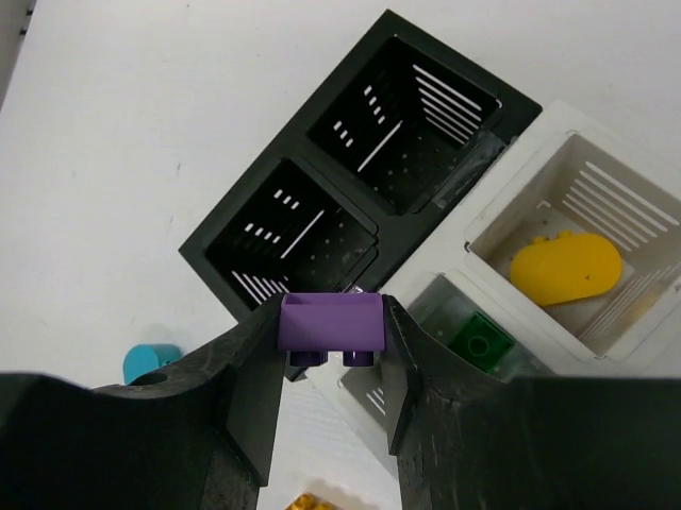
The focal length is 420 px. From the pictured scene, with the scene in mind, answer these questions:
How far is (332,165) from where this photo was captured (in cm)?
22.9

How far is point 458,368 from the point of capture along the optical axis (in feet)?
0.273

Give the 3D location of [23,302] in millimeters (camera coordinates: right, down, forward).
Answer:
(-358, 55, 453)

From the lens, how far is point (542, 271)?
0.251 meters

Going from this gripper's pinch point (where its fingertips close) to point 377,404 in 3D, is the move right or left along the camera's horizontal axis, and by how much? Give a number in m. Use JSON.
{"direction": "right", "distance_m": 0.020}

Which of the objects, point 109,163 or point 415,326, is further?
point 109,163

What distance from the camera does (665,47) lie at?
312mm

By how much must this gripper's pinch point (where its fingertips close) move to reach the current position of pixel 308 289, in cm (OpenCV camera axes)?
(-2.8, 1.1, 18.7)

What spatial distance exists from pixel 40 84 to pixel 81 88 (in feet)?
0.232

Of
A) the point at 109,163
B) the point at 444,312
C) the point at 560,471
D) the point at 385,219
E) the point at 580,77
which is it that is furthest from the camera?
the point at 109,163

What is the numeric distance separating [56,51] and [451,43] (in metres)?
0.485

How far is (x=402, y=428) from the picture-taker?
8.5 cm

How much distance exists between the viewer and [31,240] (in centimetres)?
46.7

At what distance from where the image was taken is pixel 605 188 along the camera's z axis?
218 millimetres

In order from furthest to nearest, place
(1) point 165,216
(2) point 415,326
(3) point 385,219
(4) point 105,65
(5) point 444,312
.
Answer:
(4) point 105,65 > (1) point 165,216 > (5) point 444,312 > (3) point 385,219 > (2) point 415,326

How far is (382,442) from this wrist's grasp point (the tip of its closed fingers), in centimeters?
8.7

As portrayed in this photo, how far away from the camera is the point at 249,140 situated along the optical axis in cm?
40.5

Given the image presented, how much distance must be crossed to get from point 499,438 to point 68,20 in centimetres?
68.1

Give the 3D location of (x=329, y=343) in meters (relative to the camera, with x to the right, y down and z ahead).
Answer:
(-0.006, 0.027, 0.123)

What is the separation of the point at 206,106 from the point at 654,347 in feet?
1.380

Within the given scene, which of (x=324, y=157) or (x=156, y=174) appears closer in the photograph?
(x=324, y=157)

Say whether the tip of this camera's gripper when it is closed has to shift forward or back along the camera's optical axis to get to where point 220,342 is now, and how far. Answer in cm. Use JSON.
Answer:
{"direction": "back", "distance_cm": 5.1}

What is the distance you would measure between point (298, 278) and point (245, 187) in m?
0.115

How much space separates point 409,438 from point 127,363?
36.0cm

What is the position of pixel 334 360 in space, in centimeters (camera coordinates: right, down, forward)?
(-0.8, 5.5, 21.0)

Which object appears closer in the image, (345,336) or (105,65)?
(345,336)

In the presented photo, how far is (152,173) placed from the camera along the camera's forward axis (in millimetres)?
433
